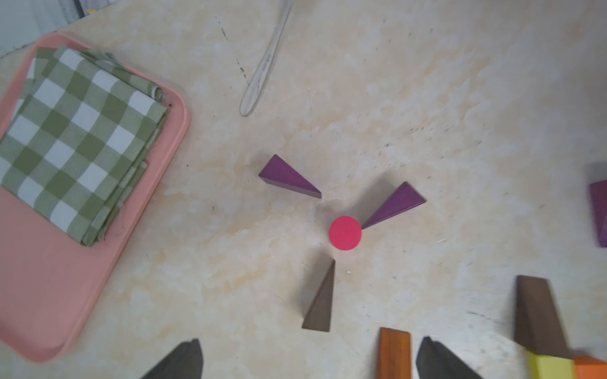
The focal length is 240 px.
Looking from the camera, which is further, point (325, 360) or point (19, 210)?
point (19, 210)

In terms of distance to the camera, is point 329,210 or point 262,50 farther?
point 262,50

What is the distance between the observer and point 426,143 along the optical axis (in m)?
0.25

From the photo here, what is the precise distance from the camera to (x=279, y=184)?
0.25 m

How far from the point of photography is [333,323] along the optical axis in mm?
226

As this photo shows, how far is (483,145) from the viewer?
0.25 meters

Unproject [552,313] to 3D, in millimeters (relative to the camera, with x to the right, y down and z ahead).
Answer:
(219, 102, 204)

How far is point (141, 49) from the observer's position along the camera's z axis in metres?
0.30

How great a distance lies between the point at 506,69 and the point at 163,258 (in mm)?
401

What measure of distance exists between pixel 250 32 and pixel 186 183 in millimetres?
177

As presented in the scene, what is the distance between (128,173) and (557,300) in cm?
43.7

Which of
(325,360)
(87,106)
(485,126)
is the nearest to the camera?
(325,360)

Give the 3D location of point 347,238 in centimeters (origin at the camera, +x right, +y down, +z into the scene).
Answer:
(3.9, 4.2, 21.1)

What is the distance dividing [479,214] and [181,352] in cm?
26.6

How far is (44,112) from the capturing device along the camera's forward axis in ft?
0.89

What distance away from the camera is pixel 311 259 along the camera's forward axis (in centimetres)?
23.9

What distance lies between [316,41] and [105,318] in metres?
0.36

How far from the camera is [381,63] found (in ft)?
0.89

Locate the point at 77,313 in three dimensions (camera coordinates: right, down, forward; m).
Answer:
(-0.239, 0.123, 0.244)

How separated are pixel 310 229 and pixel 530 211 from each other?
0.693 ft

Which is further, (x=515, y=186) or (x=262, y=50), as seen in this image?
(x=262, y=50)

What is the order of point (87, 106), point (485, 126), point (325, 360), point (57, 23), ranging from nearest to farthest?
point (325, 360), point (485, 126), point (87, 106), point (57, 23)

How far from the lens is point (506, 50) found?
0.863ft
